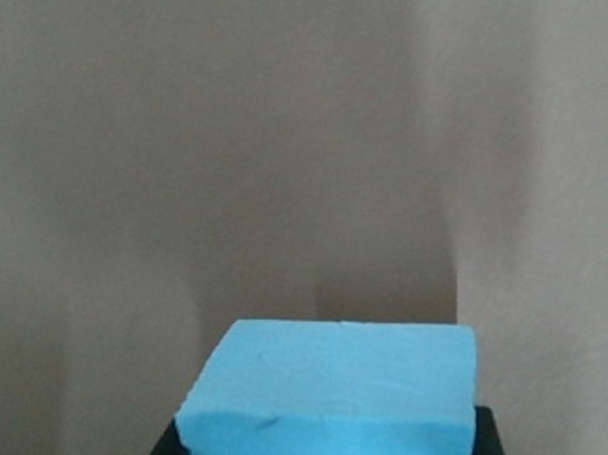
[request] Okay, pixel [484, 388] versus pixel [255, 348]: which one's closer to the camera?
[A] pixel [255, 348] [B] pixel [484, 388]
[reply] A
[request] Pixel [309, 78] farther than pixel [307, 410] by?
[A] 11.5 cm [B] 5.3 cm
[reply] B
[request] what is distance of pixel [501, 228] to the camera
[A] 37.2 cm [B] 10.0 cm [C] 5.2 cm [D] 19.3 cm
[reply] D
[request] Say how far pixel [144, 407] is from pixel [309, 78].
[A] 10.7 cm [B] 17.9 cm [C] 6.4 cm
[reply] A
[request] What's the depth of pixel [215, 57] in this frame?
[A] 19.5 cm [B] 10.0 cm [C] 5.2 cm
[reply] A
[request] What depth would a depth sensor at the camera report for pixel [144, 407]?
[A] 40.2 cm [B] 21.9 cm [C] 12.0 cm
[reply] B
[request] What's the straight distance from pixel [215, 57] over to pixel [501, 228]?
[A] 5.1 cm [B] 27.2 cm [C] 15.6 cm [D] 8.9 cm
[reply] D
